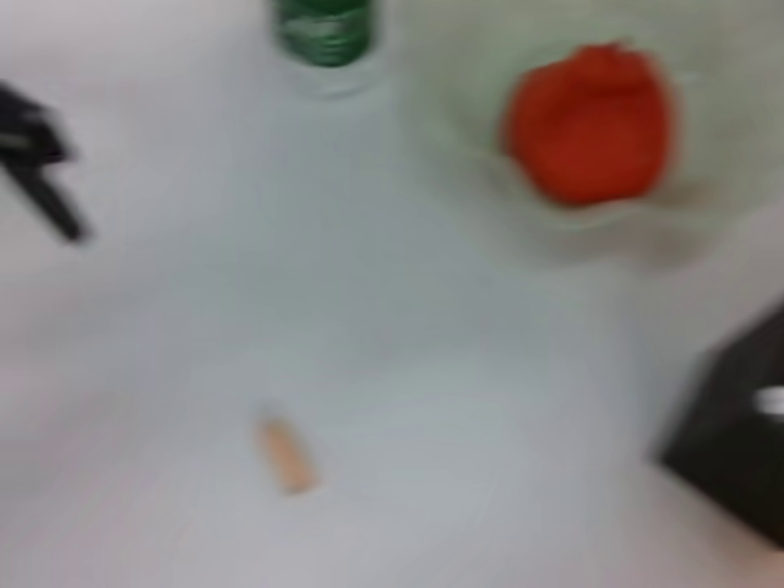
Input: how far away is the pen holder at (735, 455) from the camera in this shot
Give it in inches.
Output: About 11.5in
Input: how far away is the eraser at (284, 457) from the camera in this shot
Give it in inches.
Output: About 13.9in
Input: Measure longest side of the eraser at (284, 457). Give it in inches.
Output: About 1.5in
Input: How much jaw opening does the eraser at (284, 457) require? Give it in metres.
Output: About 0.017m
